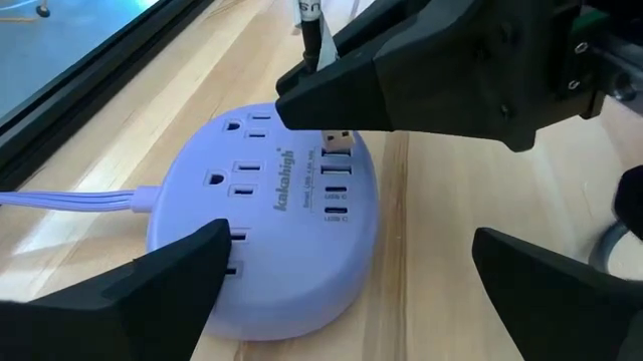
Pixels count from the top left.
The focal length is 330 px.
How would the gripper need to translate, in its own coordinates, for its tips to touch the purple power hub @ (x=256, y=235) (cm)? Roughly is fine. Leave out the unit. Positive means right and up and forward.
=> -3, 0, 0
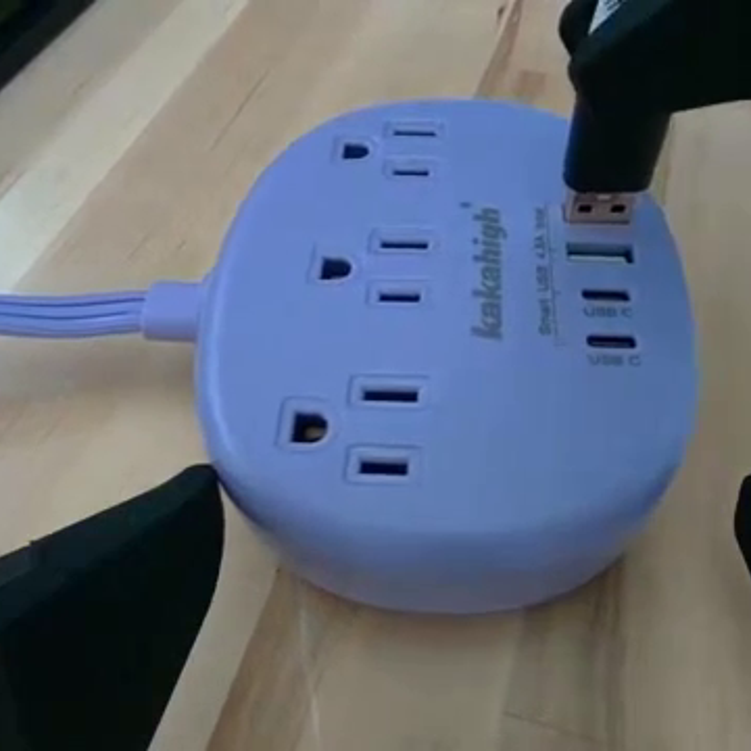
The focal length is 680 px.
How would the gripper need to translate, in its own coordinates, for its tips to touch the USB plug @ (x=599, y=209) (cm)? Roughly is fine. Leave out the unit. Use signs: + is right and up and forward.
=> 2, 4, 3
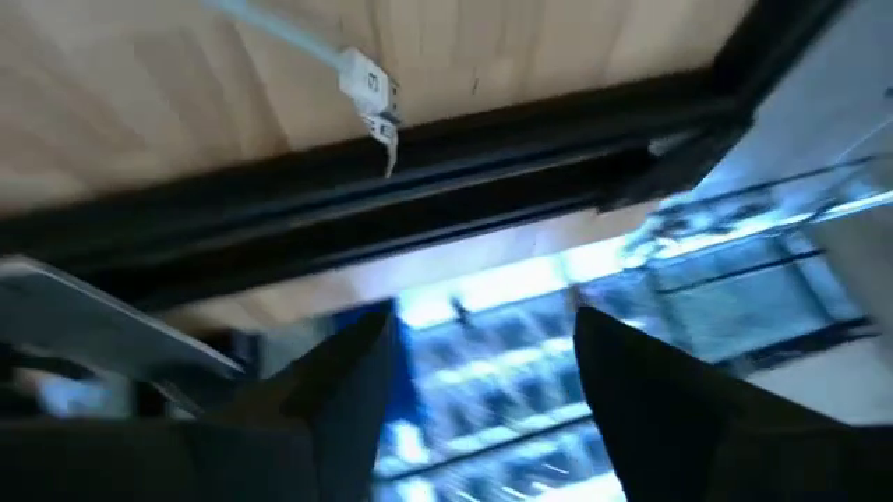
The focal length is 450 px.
How would the gripper need to translate, in its own coordinates, for its tips to touch the white tag @ (x=366, y=81) (cm)? Roughly is fine. Leave out the unit. Positive means right and up and forward.
=> -4, 5, 6
